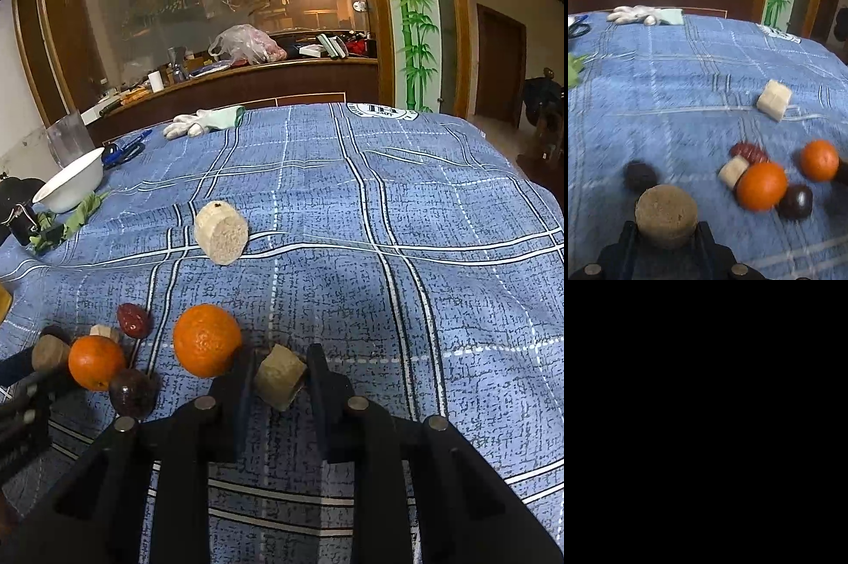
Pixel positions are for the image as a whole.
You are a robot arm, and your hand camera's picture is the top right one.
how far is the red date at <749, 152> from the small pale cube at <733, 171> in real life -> Straight line: 0.028 m.
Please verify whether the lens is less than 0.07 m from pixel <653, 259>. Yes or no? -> no
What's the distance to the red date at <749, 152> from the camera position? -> Around 0.171 m.
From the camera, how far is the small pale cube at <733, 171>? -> Maybe 0.151 m.
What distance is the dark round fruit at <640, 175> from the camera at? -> It's 0.133 m away.
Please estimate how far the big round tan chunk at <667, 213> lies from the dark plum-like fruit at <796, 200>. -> The distance is about 0.090 m.
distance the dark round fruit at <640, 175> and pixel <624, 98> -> Roughly 0.108 m in a straight line.
